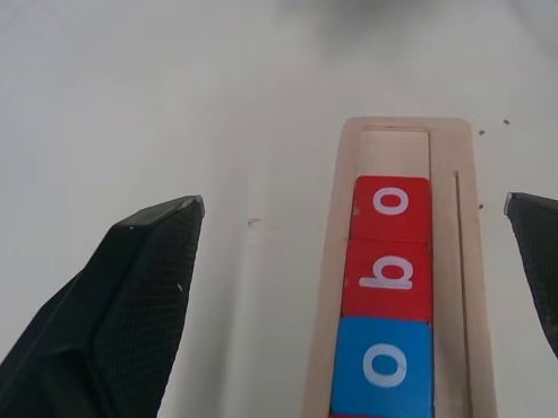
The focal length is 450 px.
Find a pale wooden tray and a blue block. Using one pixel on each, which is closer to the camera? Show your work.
Pale wooden tray: at (379, 146), depth ≈ 19.6 cm
Blue block: at (384, 366), depth ≈ 13.1 cm
Depths: 13.1 < 19.6
Closer to the camera: blue block
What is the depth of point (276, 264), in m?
0.170
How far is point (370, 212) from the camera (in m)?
0.166
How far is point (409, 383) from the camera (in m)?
0.127
